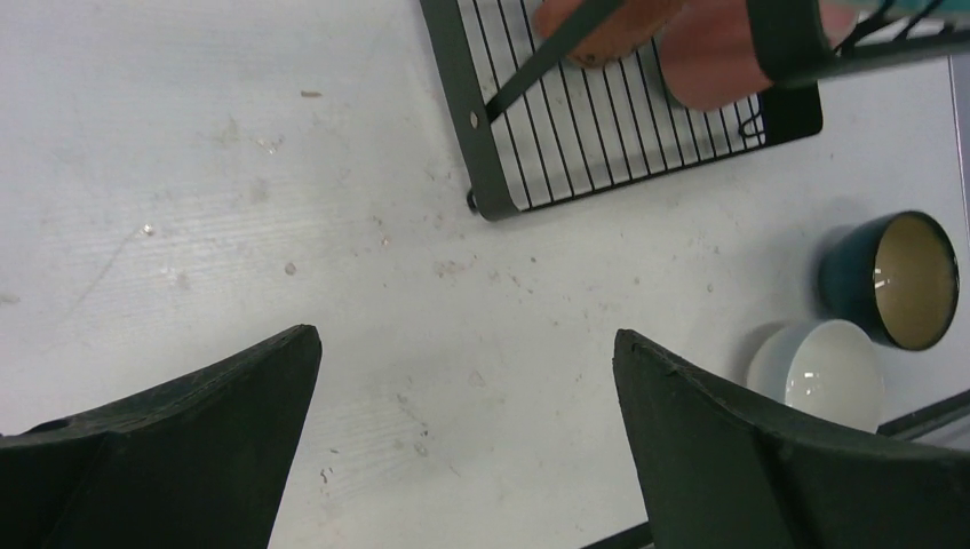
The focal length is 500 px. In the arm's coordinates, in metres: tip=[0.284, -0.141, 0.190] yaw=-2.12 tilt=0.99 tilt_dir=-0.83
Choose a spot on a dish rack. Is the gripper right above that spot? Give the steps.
Dish rack: pixel (571, 132)
Going straight down, the gripper lands at: (366, 319)
Error right in the picture ≈ 0.150 m
Error up in the picture ≈ 0.142 m
Picture right, in the arm's axes = (cos(yaw), sin(yaw)) = (cos(-2.12), sin(-2.12)) = (-0.522, -0.853)
Picture up, in the arm's axes = (-sin(yaw), cos(yaw)) = (0.853, -0.522)
Move = error right × picture right + error up × picture up = 0.150 × (-0.522, -0.853) + 0.142 × (0.853, -0.522) = (0.043, -0.202) m
Goal = tip + move = (0.284, -0.141) + (0.043, -0.202) = (0.327, -0.343) m
Distance to move = √(0.043² + (-0.202)²) = 0.207 m
Lined up (within 0.02 m)? 0.207 ≥ 0.02, so no
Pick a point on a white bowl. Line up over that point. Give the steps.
White bowl: pixel (813, 371)
Going straight down, the gripper lands at: (366, 319)
Error right in the picture ≈ 0.382 m
Error up in the picture ≈ -0.045 m
Picture right, in the arm's axes = (cos(yaw), sin(yaw)) = (cos(-2.12), sin(-2.12)) = (-0.522, -0.853)
Picture up, in the arm's axes = (-sin(yaw), cos(yaw)) = (0.853, -0.522)
Move = error right × picture right + error up × picture up = 0.382 × (-0.522, -0.853) + (-0.045) × (0.853, -0.522) = (-0.238, -0.302) m
Goal = tip + move = (0.284, -0.141) + (-0.238, -0.302) = (0.046, -0.443) m
Distance to move = √((-0.238)² + (-0.302)²) = 0.385 m
Lined up already (within 0.02 m)? 0.385 ≥ 0.02, so no
